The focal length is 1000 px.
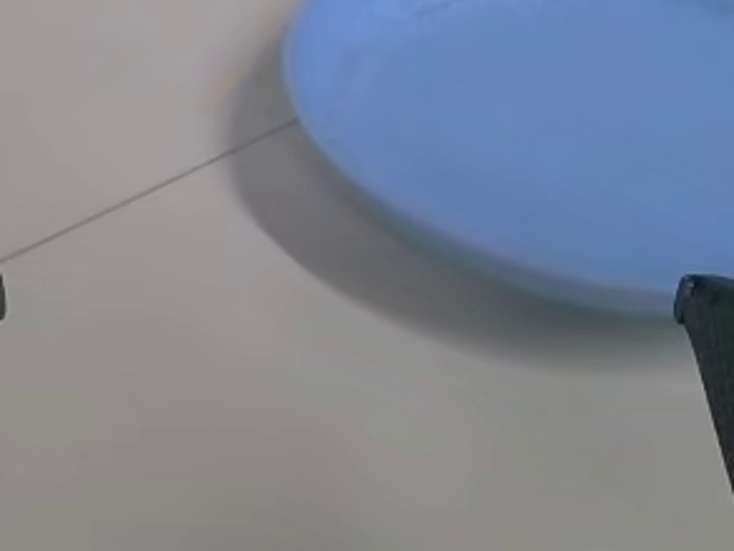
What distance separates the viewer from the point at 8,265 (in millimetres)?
256

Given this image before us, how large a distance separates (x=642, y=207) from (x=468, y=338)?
0.217 ft

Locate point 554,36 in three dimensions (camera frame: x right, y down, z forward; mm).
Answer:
(61, -79, 331)

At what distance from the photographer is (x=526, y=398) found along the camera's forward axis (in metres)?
0.23

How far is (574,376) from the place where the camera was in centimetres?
23.3

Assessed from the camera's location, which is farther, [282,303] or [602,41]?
[602,41]

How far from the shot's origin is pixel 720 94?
0.31 metres

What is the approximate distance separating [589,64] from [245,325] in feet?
0.49

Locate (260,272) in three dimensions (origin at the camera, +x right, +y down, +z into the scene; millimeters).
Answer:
(-28, -1, 256)

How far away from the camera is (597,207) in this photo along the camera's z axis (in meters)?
0.27

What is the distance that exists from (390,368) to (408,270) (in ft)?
0.11

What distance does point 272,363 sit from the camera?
23.4 cm

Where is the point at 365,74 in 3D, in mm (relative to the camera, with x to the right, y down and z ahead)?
(-1, -63, 307)

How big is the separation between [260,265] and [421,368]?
2.08 inches

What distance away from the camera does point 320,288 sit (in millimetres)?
253

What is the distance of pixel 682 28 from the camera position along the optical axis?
33.7 cm

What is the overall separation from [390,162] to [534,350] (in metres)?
0.07

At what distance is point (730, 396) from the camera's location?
98 millimetres

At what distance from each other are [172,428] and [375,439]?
0.04 m
